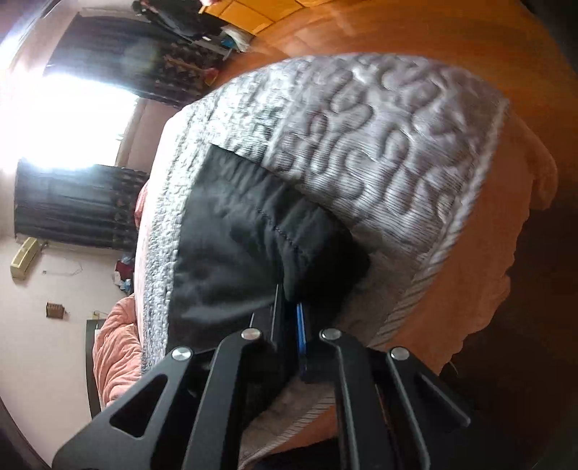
- Along the viewing direction, how far away is the point at 313,402?
- approximately 0.130 metres
- What's the distance to the point at 168,162 from the camera position?
- approximately 0.606 metres
- Estimate the distance from the camera to the point at 217,202.
- approximately 0.190 metres
